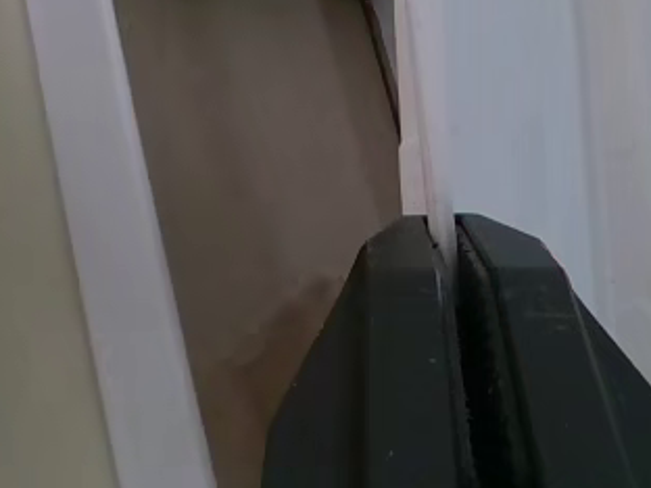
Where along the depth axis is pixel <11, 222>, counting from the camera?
approx. 4.9 inches
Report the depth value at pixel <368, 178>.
approx. 7.3 inches
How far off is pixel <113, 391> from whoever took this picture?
approx. 5.0 inches
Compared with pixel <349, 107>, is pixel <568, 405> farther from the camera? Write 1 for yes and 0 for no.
0
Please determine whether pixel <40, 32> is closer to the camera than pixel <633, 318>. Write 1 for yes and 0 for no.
1
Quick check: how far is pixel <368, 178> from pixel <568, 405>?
approx. 4.9 inches
